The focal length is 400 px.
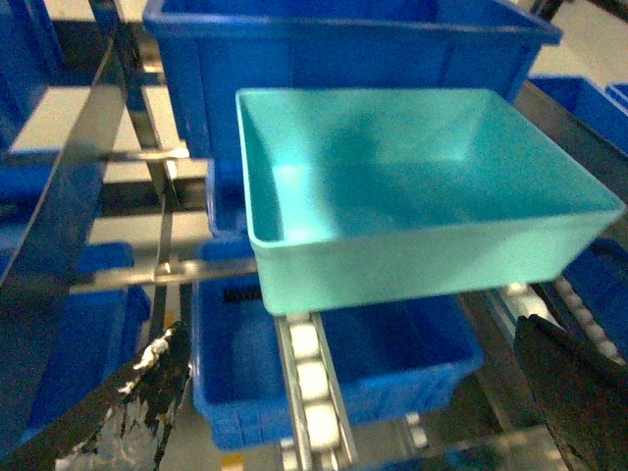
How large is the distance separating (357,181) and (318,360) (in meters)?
0.25

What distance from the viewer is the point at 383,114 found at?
0.48 meters

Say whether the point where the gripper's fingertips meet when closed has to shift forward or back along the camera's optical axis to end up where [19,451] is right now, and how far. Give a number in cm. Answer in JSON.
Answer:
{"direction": "back", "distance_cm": 3.9}

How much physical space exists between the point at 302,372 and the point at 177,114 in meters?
0.33

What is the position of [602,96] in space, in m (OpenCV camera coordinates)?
(0.729, -0.386, 1.014)

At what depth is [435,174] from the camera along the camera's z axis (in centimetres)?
51.7

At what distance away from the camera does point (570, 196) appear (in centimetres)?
38.1

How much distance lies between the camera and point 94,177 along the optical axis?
47.2 cm

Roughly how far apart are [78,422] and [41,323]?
0.32 metres

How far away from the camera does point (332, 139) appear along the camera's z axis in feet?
1.59

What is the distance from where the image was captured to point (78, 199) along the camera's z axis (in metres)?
0.42

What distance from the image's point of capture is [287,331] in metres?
0.35

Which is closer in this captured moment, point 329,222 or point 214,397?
point 329,222

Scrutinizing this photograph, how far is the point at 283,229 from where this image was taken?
16.54 inches

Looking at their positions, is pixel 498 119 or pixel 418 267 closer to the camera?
pixel 418 267

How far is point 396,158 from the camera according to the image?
1.729ft

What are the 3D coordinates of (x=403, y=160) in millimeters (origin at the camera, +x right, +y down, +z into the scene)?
(111, -114, 532)

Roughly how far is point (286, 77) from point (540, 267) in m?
0.34

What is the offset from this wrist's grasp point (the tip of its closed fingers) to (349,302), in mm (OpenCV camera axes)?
(17, 30, 261)

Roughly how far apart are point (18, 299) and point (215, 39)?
0.30 metres

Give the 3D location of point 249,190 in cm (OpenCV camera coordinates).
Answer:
(-5.7, -4.3, 31.5)

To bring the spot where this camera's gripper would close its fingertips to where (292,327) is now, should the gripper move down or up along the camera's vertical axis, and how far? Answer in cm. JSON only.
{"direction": "down", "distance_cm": 4.9}

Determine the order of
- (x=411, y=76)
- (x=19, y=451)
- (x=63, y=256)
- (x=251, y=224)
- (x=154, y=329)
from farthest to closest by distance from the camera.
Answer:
1. (x=154, y=329)
2. (x=411, y=76)
3. (x=63, y=256)
4. (x=251, y=224)
5. (x=19, y=451)

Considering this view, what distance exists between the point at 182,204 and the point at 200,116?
1.905 feet

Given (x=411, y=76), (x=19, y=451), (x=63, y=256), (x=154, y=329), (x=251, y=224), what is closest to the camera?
(x=19, y=451)

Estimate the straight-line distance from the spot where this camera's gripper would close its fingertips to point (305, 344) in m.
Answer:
0.25

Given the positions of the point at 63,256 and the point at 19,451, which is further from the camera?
the point at 63,256
